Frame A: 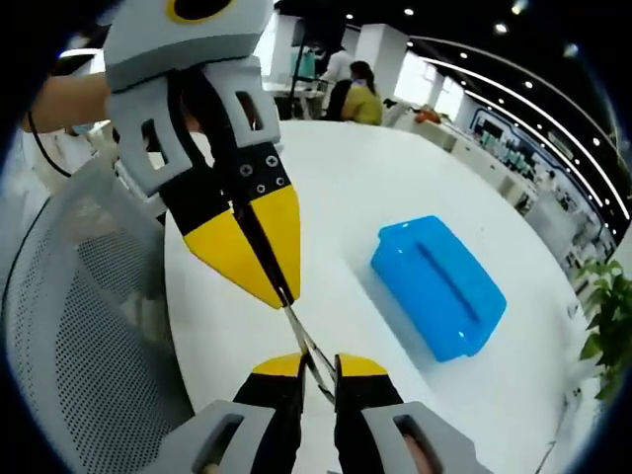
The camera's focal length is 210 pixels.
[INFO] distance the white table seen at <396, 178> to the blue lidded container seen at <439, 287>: 12 inches.
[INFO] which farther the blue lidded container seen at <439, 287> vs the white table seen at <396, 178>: The white table.
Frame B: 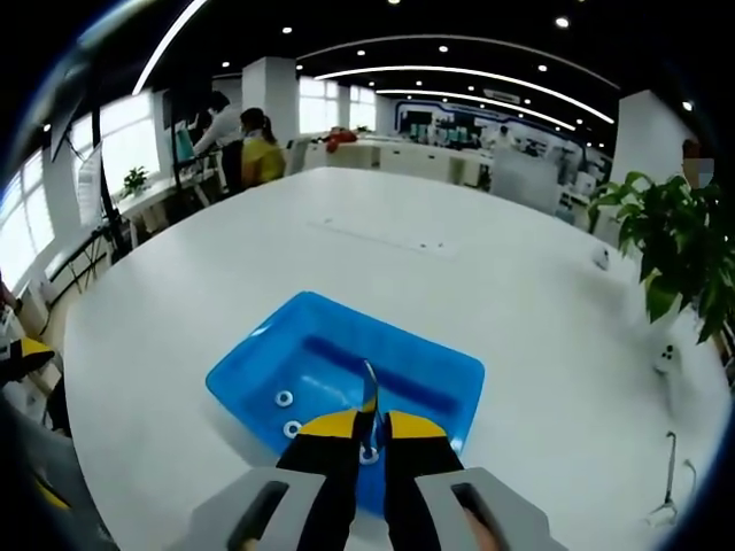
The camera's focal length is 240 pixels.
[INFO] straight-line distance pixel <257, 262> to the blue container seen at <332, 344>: 9 inches.
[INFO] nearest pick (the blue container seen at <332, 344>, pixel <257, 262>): The blue container seen at <332, 344>.
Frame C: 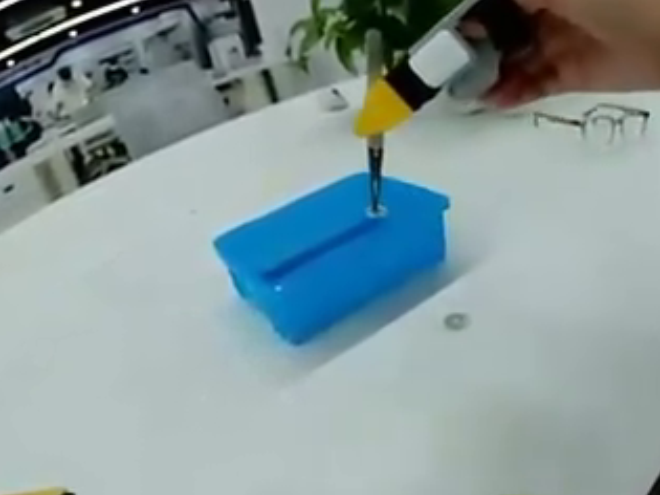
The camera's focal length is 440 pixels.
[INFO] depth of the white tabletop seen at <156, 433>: 10 inches.
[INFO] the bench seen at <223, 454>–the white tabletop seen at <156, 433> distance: 2 inches.
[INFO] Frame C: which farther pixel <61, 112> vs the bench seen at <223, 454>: Pixel <61, 112>.
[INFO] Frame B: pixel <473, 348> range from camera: 9 inches.
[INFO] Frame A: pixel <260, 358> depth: 6 inches.
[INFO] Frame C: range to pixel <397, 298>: 13 inches.
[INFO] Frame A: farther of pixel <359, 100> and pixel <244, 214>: Pixel <359, 100>.
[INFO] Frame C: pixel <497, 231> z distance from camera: 15 inches.
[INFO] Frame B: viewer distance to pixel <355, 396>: 7 inches.
